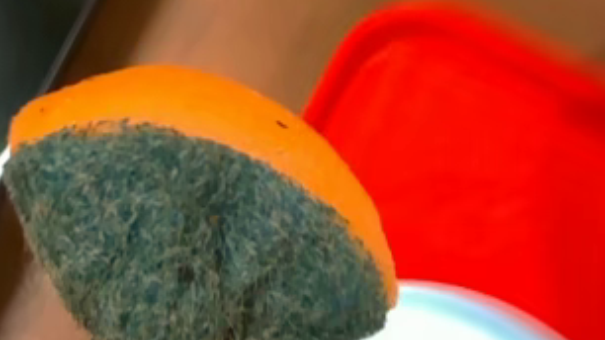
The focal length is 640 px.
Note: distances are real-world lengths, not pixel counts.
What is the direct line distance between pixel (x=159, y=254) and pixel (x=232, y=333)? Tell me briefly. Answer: Roughly 1.3 cm in a straight line.
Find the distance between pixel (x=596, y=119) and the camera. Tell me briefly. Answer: Somewhere near 30.1 cm.
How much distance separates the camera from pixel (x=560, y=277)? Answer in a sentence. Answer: That's 28.5 cm.
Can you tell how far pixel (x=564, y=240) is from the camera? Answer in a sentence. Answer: That's 28.8 cm.
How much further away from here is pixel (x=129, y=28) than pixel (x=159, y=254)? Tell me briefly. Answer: Just about 19.4 cm.
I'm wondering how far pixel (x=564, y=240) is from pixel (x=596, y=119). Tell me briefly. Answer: 5.5 cm or so.
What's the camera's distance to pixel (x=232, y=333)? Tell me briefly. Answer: About 7.6 cm from the camera.
